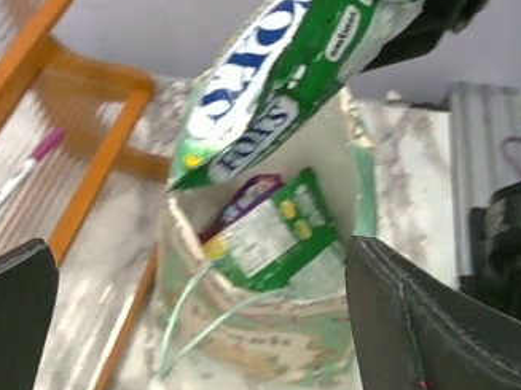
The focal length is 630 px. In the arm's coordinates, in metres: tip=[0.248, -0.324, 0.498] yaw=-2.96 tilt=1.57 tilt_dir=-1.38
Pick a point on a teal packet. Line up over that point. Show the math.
Teal packet: at (344, 5)
Spot straight below the gripper: below the picture
Gap right in the picture ~ 0.050 m
Gap up in the picture ~ 0.111 m
Picture right, in the arm's axes = (cos(yaw), sin(yaw)) = (cos(-2.96), sin(-2.96)) = (-0.984, -0.181)
Picture up, in the arm's axes = (-sin(yaw), cos(yaw)) = (0.181, -0.984)
Move = gap right * picture right + gap up * picture up = 0.050 * (-0.984, -0.181) + 0.111 * (0.181, -0.984) = (-0.029, -0.118) m
New position = tip + move = (0.248, -0.324) + (-0.029, -0.118) = (0.219, -0.442) m
Distance to move = sqrt((-0.029)**2 + (-0.118)**2) = 0.122 m
Already lined up (within 0.02 m)? 0.122 >= 0.02, so no
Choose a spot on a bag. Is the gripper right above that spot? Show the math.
Bag: at (292, 339)
Spot straight below the gripper: below the picture
Gap right in the picture ~ 0.047 m
Gap up in the picture ~ 0.129 m
Picture right, in the arm's axes = (cos(yaw), sin(yaw)) = (cos(-2.96), sin(-2.96)) = (-0.984, -0.181)
Picture up, in the arm's axes = (-sin(yaw), cos(yaw)) = (0.181, -0.984)
Move = gap right * picture right + gap up * picture up = 0.047 * (-0.984, -0.181) + 0.129 * (0.181, -0.984) = (-0.023, -0.135) m
New position = tip + move = (0.248, -0.324) + (-0.023, -0.135) = (0.225, -0.459) m
Distance to move = sqrt((-0.023)**2 + (-0.135)**2) = 0.137 m
Lined up (within 0.02 m)? 0.137 >= 0.02, so no
